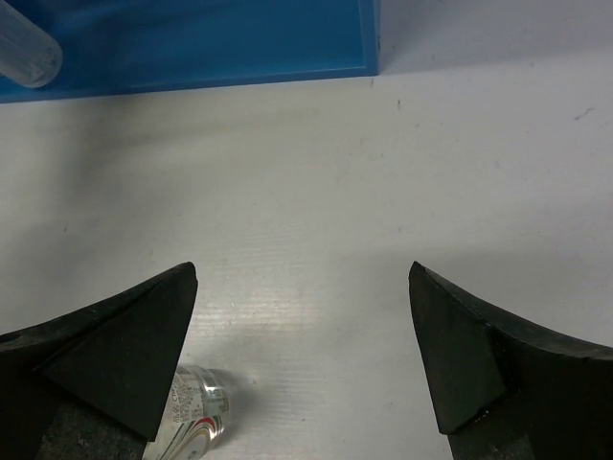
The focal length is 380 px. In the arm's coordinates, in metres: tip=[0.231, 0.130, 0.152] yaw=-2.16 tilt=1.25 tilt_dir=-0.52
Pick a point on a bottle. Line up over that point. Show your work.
Bottle: pixel (31, 55)
Going straight down, the gripper lands at: (351, 321)
Error right in the image: about -0.335 m
Error up in the image: about 0.286 m
Image right, in the arm's axes = (cos(yaw), sin(yaw)) = (cos(-2.16), sin(-2.16)) = (-0.556, -0.831)
Image up, in the arm's axes = (-sin(yaw), cos(yaw)) = (0.831, -0.556)
Move = error right * image right + error up * image up = -0.335 * (-0.556, -0.831) + 0.286 * (0.831, -0.556) = (0.424, 0.119) m
Target = tip + move = (0.231, 0.130) + (0.424, 0.119) = (0.655, 0.249) m
Distance to move = sqrt(0.424^2 + 0.119^2) = 0.440 m
Lined up before the move (within 0.02 m)? 0.440 >= 0.02, so no
